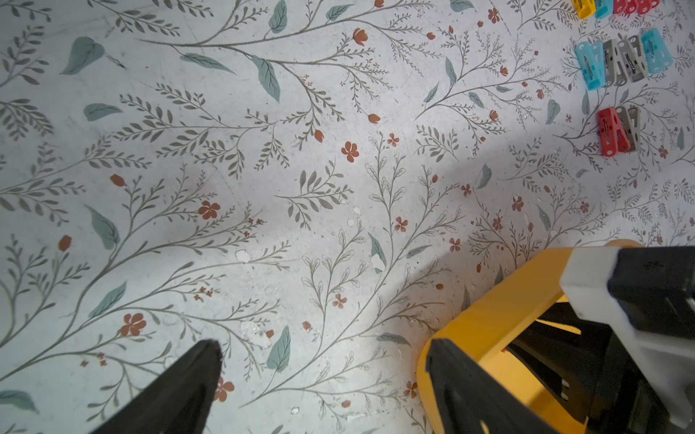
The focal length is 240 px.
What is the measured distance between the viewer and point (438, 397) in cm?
8.9

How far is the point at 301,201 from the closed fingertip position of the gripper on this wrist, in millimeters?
136

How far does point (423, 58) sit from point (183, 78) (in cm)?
22.7

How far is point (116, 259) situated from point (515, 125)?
0.403m

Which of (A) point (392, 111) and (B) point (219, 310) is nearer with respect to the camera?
(B) point (219, 310)

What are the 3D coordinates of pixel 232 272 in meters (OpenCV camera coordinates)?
(-0.083, 0.043, 0.195)

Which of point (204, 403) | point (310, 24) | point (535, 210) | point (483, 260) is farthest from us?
point (535, 210)

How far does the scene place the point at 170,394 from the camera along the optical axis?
65 mm

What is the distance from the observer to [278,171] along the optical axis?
8.25 inches

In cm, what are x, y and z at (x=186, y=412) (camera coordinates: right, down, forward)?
(-4.7, 5.9, 7.7)

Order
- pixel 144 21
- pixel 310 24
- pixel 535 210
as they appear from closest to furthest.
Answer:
pixel 144 21
pixel 310 24
pixel 535 210

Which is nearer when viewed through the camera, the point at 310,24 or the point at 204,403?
the point at 204,403

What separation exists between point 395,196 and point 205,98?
0.599ft

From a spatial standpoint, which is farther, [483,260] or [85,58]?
[483,260]

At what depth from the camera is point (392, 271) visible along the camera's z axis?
23.0 cm

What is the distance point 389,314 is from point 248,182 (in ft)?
0.551

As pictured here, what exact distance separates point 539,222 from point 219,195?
0.341 m

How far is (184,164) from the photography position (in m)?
0.191

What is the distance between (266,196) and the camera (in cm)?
20.6

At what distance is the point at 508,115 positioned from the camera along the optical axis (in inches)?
11.02

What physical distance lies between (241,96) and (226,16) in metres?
0.065

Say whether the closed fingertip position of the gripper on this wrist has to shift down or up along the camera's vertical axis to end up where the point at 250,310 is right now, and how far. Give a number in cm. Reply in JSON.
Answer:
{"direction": "down", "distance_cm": 2.2}

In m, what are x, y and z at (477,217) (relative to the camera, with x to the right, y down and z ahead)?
(0.150, 0.003, 0.257)

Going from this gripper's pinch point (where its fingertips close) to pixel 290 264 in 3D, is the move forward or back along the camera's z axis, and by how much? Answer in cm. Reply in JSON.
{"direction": "forward", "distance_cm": 11.2}

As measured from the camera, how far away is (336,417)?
206mm

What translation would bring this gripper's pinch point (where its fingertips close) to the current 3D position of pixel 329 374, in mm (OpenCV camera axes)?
(-6, 78, 113)

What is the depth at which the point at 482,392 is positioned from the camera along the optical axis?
66 millimetres
